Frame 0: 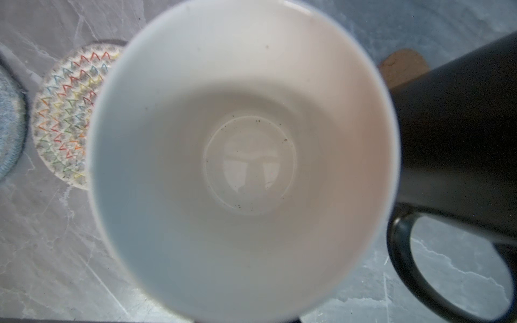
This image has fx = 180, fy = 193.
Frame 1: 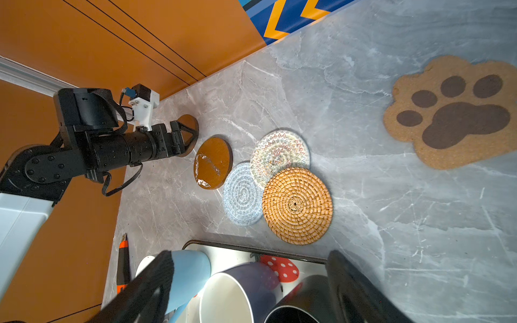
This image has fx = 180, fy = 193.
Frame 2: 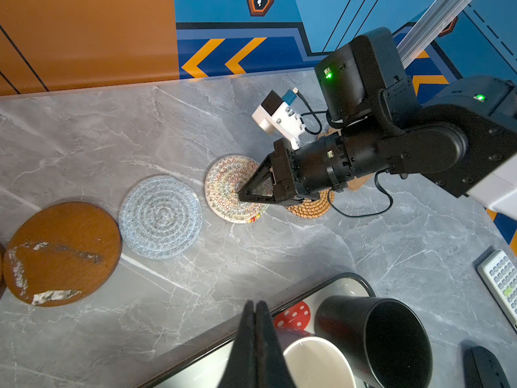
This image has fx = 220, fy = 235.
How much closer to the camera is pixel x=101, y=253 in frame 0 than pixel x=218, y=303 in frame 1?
10.8 centimeters

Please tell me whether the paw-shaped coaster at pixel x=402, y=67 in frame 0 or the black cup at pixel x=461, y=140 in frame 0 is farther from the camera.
the paw-shaped coaster

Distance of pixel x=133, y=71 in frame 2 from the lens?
36.2 centimeters

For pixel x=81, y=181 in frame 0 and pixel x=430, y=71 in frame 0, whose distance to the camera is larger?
pixel x=81, y=181 in frame 0

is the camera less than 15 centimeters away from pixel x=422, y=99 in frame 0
yes

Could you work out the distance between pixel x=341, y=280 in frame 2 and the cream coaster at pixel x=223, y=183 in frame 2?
22.0 centimeters

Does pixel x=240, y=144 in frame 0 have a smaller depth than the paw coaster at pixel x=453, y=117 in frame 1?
yes

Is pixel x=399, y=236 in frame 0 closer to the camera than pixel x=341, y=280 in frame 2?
yes

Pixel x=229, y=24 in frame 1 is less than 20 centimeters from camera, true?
no

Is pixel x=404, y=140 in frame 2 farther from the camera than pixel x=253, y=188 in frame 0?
yes

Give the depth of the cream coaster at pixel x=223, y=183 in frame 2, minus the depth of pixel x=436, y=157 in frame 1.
12.8 centimeters

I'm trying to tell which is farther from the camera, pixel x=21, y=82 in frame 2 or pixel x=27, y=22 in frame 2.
pixel x=21, y=82 in frame 2

